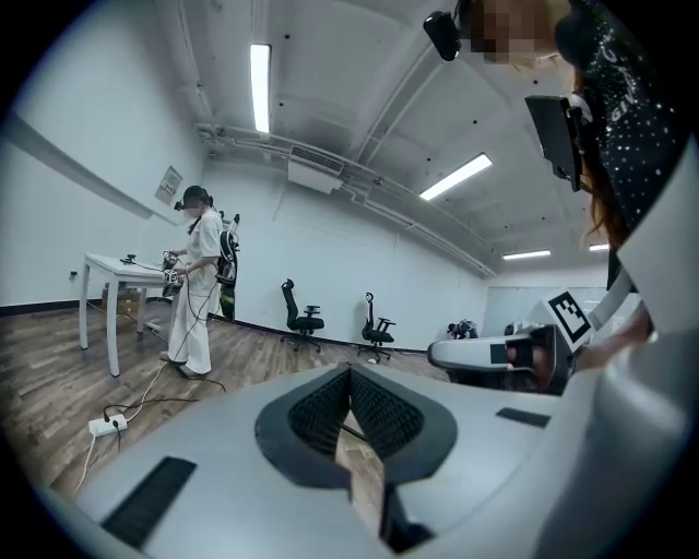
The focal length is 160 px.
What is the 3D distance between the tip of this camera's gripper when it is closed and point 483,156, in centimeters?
250.9

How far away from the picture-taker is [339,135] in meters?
2.328

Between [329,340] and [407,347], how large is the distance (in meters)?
2.039

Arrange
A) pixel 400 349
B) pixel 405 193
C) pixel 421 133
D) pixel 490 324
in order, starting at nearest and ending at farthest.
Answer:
pixel 421 133 < pixel 405 193 < pixel 400 349 < pixel 490 324

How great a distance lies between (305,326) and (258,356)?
972 mm

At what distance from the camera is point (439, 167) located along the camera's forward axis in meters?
2.601

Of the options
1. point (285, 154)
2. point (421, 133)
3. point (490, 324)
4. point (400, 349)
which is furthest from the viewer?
point (490, 324)

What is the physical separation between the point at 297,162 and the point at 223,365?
123.66 inches

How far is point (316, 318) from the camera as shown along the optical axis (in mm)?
2943

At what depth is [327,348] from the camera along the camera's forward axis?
2.936 m

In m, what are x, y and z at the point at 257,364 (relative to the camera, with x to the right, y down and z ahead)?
(-1.092, 0.993, 1.680)

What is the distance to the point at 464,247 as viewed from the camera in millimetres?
4204

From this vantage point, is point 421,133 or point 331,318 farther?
point 331,318

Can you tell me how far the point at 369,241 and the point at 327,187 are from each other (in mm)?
1453

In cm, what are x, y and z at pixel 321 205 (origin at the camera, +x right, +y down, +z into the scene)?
(-58.9, -156.9, 326.4)

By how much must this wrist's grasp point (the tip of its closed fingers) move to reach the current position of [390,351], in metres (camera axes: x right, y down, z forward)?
(0.958, 1.628, 3.568)

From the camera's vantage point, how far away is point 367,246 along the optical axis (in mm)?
3567

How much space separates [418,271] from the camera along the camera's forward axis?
399.0 cm

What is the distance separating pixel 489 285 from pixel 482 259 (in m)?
1.042

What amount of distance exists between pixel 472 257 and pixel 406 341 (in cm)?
290.5

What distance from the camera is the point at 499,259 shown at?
4.506 m

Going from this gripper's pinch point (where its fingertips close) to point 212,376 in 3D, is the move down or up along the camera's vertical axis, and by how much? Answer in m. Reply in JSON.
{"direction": "down", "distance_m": 0.838}

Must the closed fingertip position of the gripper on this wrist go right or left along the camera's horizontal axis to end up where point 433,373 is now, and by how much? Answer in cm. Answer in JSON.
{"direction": "right", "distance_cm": 152.7}

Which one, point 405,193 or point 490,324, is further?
point 490,324

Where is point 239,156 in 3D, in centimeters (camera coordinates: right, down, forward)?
(-232.6, -262.6, 261.9)

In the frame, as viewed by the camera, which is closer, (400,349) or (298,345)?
(298,345)

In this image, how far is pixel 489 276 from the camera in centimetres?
475.1
